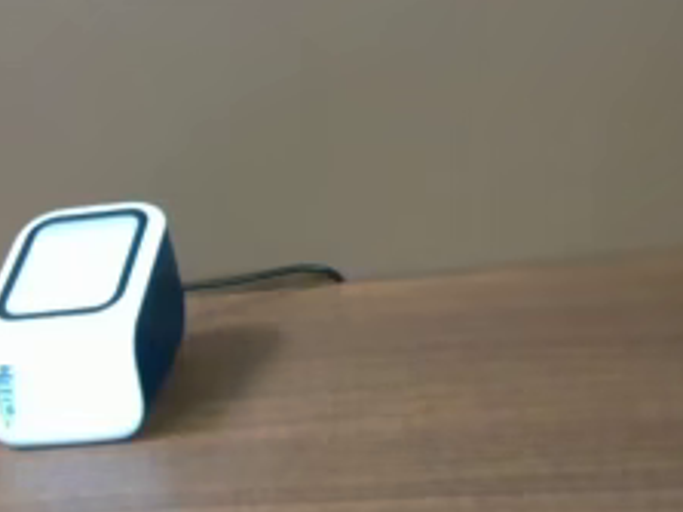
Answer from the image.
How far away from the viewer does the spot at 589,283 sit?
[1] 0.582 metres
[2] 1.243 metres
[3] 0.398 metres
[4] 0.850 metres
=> 1
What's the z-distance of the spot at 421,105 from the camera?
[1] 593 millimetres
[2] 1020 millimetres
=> 1
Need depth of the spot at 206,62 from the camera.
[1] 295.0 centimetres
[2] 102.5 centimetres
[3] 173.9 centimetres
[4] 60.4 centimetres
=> 4
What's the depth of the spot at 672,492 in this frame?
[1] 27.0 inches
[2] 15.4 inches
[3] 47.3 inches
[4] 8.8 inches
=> 2
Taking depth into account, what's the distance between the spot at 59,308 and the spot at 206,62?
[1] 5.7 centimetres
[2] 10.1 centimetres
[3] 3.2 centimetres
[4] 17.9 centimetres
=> 4
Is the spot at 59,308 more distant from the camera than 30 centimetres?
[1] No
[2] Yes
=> 2
